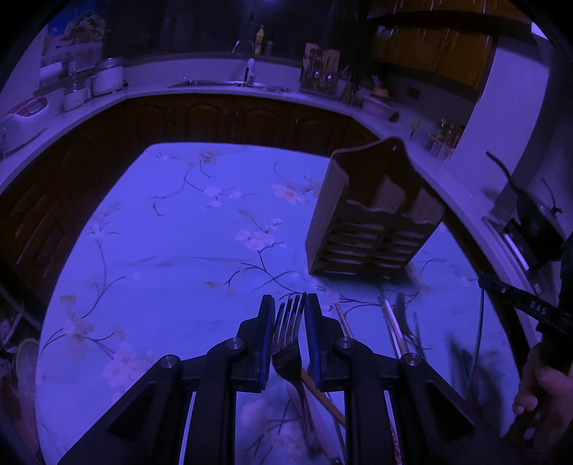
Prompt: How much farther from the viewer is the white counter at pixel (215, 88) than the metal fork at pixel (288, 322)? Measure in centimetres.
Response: Roughly 86 cm

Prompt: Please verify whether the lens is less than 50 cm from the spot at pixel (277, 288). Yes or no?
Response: Yes

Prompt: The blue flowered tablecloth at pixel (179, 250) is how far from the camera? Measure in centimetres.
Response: Roughly 26 cm

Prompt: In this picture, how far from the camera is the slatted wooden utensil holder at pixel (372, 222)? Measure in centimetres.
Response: Roughly 23 cm

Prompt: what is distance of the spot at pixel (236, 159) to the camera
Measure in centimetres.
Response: Roughly 46 cm

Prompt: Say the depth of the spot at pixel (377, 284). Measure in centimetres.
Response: Roughly 30 cm

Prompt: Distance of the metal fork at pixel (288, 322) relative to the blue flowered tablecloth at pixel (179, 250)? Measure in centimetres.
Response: Roughly 20 cm

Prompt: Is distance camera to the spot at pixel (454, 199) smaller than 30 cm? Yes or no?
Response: No

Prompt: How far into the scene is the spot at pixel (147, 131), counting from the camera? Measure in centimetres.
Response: Roughly 103 cm

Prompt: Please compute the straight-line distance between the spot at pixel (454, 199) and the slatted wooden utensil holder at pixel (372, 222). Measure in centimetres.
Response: Roughly 54 cm

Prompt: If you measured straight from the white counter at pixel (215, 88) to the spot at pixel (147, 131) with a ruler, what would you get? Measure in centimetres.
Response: Roughly 50 cm

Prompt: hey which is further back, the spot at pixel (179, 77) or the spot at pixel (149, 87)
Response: The spot at pixel (179, 77)

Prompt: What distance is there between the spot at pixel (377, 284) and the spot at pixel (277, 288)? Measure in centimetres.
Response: Roughly 15 cm

